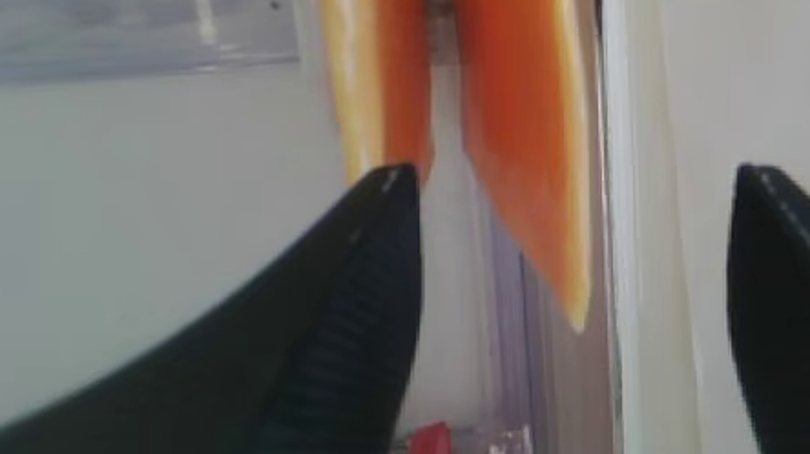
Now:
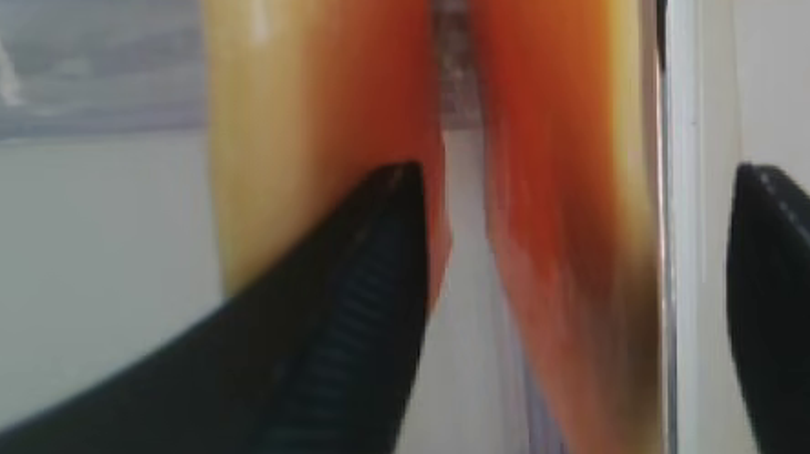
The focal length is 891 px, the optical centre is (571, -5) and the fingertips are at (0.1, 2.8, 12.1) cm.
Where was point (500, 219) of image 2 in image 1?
[475, 134]
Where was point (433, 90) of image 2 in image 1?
[422, 34]
